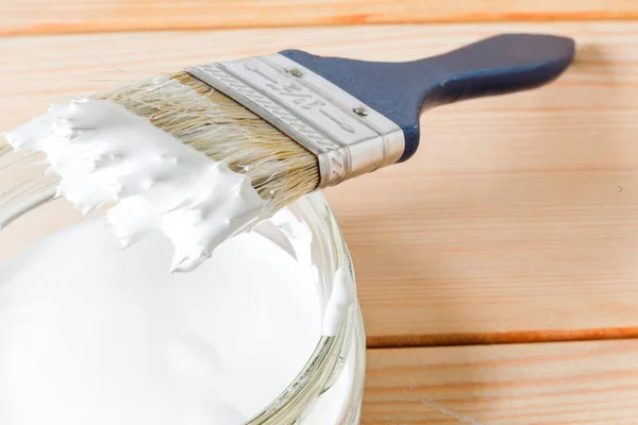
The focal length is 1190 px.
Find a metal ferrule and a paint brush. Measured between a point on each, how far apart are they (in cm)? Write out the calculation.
Metal ferrule: at (309, 114), depth ≈ 27.5 cm
Paint brush: at (328, 111), depth ≈ 27.8 cm
Offset across the image ≈ 0.4 cm
Depth offset = 27.8 − 27.5 = 0.3 cm
Distance = √(offset across the image² + depth offset²) = √(0.4² + 0.3²) = 0.5 cm
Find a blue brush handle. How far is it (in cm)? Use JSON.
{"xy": [445, 77], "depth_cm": 31.1}
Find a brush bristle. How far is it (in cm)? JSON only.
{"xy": [222, 134], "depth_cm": 26.1}
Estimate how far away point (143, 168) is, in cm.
24.2
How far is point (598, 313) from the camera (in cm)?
30.8
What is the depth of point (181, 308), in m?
0.277
